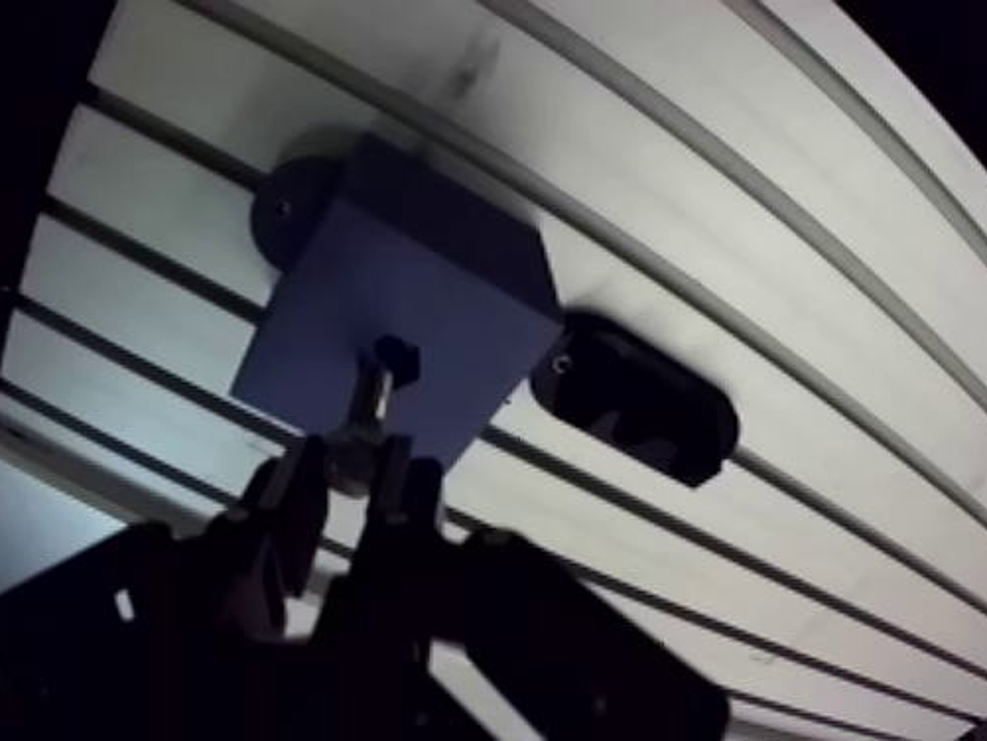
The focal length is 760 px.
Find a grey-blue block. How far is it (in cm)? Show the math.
Pixel: (420, 269)
Edge pixels: (298, 262), (514, 384)
Apparent size = √((514 - 298)² + (384 - 262)²) = 248 px
Real size ≈ 7.3 cm
Distance from the camera = focal length · real size / apparent size = 760 · 7.3 / 248 = 22.4 cm
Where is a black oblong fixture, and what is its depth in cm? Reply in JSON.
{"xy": [609, 385], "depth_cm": 28.6}
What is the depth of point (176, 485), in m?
0.338
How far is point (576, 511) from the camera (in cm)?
35.4
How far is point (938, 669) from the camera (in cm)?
47.5
